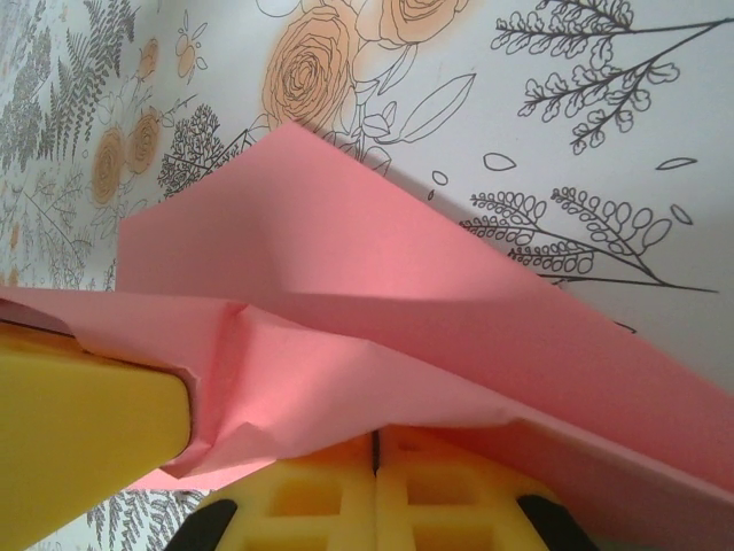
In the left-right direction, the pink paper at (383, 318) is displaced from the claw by 0.2 cm to the right.
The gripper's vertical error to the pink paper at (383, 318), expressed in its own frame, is 2.1 cm up.
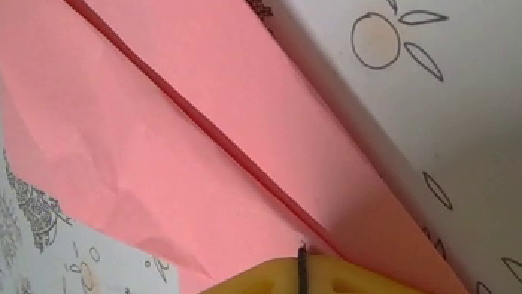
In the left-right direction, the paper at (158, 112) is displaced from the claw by 3.0 cm to the left.
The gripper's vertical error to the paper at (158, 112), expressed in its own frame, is 1.0 cm up.
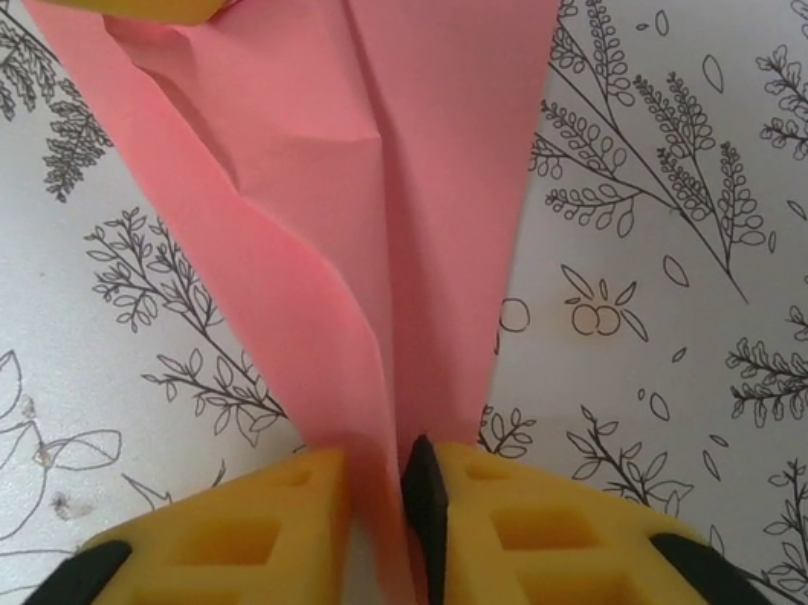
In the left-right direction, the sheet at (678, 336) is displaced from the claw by 5.1 cm to the right.
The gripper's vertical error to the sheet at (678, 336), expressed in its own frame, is 1.3 cm up.
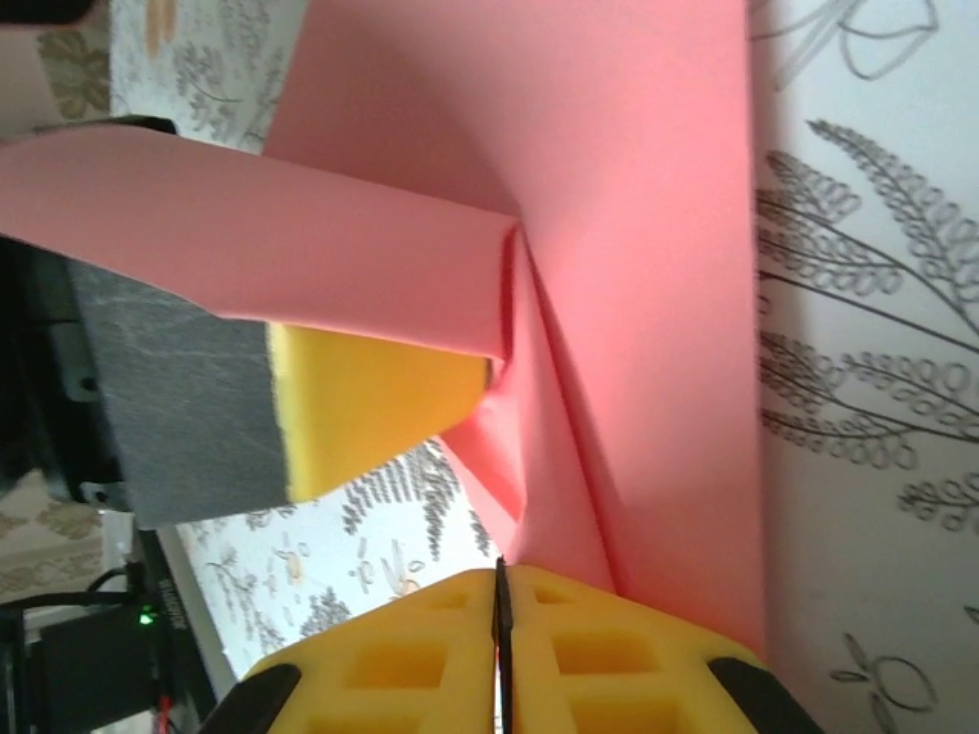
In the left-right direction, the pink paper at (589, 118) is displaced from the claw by 1.4 cm to the right.
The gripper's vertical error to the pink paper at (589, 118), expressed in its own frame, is 6.7 cm up.
